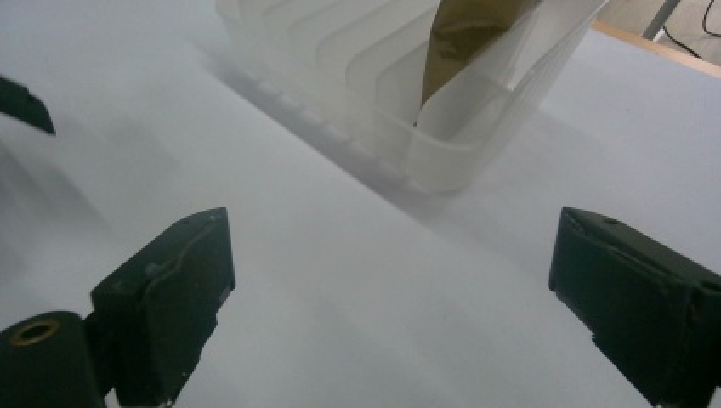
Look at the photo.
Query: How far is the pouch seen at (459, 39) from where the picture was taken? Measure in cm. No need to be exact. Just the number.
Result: 19
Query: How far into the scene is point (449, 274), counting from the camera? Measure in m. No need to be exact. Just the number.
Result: 0.20
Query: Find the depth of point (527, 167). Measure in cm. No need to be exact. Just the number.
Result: 25
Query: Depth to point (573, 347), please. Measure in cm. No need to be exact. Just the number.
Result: 18
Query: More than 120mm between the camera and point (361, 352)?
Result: Yes.
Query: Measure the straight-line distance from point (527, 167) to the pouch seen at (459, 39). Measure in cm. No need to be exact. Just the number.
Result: 10
